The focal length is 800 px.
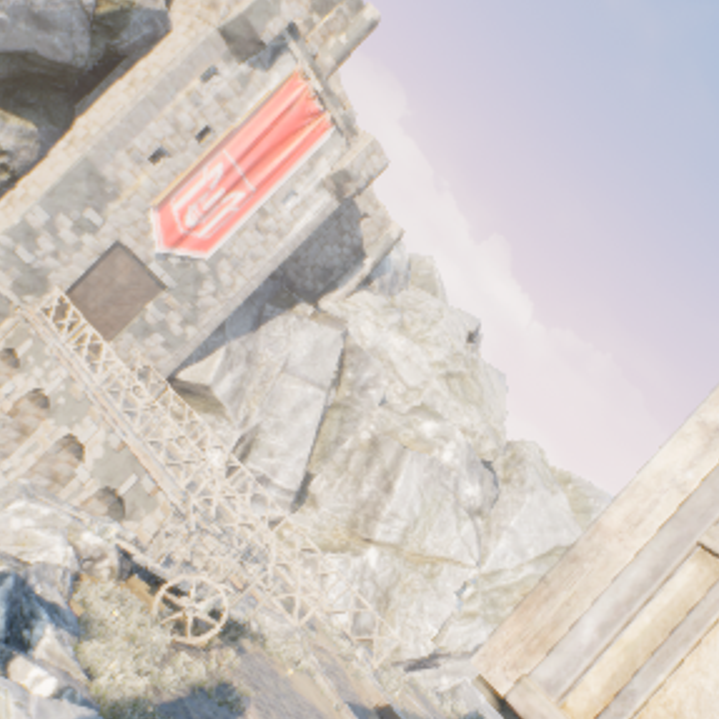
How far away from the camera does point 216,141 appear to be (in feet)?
107

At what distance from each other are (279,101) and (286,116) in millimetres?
691

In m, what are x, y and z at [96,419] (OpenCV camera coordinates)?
(-8.05, 2.08, 26.27)

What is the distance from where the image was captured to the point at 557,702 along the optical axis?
9.48 feet

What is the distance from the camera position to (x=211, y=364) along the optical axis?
3770 cm

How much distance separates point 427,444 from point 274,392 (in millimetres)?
8483

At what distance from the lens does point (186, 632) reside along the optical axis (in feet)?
45.2

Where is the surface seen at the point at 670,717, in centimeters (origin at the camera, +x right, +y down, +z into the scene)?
(111, 128, 261)

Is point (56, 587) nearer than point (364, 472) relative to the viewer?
Yes

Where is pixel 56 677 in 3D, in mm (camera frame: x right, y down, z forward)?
(-3189, 3445, 8669)

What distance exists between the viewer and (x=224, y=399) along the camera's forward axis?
3788 centimetres

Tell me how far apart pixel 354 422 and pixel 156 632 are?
98.3 feet

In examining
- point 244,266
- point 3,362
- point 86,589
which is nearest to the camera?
point 86,589

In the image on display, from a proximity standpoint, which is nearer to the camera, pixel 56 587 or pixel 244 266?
pixel 56 587

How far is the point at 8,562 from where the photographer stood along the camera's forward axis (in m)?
10.5

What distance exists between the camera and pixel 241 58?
3179 cm

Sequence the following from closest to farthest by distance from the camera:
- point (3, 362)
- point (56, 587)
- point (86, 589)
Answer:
point (56, 587) → point (86, 589) → point (3, 362)

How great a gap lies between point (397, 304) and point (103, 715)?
37.6m

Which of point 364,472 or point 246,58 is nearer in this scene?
point 246,58

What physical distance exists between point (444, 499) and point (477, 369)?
10.9 metres

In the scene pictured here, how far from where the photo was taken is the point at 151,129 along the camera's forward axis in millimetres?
31198

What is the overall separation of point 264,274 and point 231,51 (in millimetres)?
9081

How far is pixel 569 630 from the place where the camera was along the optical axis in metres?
3.04
